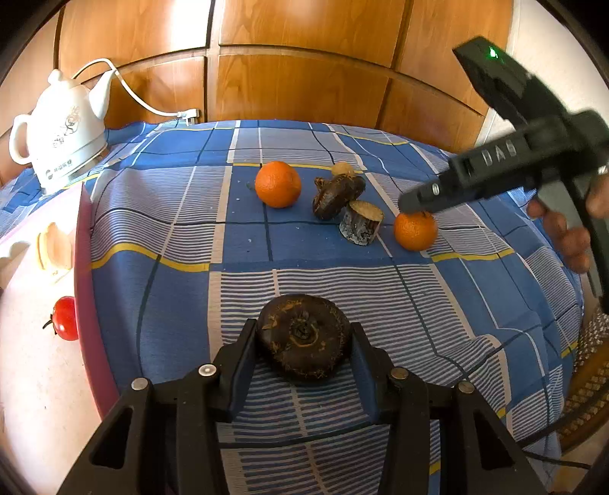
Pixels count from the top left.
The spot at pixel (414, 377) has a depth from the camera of 0.069 metres.
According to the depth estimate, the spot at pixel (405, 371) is 0.073 metres from the camera.
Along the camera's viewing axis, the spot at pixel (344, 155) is 0.307 metres out.
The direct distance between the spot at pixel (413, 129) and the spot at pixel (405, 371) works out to 0.621 metres.
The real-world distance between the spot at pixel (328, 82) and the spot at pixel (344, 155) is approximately 0.232 metres.
